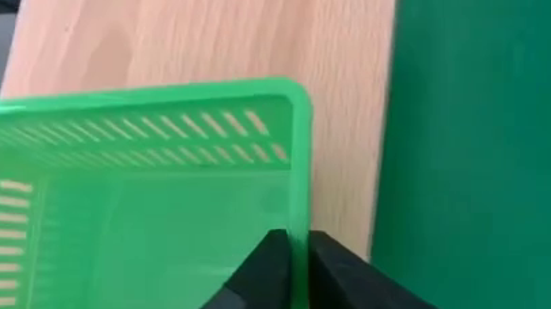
the surface at <221, 52>–the surface at <293, 23> distance:
3cm
deeper of the surface at <293, 23> and the surface at <246, 129>:
the surface at <293, 23>
the surface at <342, 113> to the surface at <212, 229> dist:
7cm
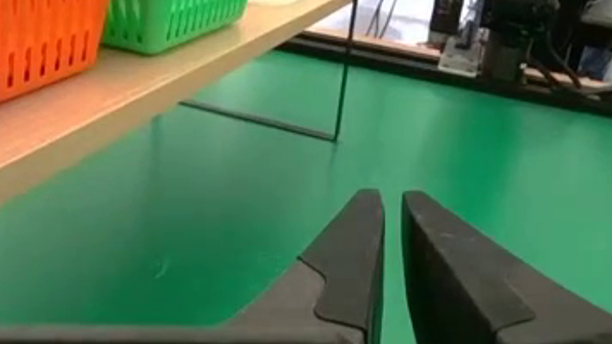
the surface at <219, 64>–the surface at <526, 86> distance:
56cm
deeper of the surface at <19, 124> and the surface at <526, 86>:
the surface at <526, 86>
the surface at <449, 224> to the surface at <19, 124> dist:
16cm
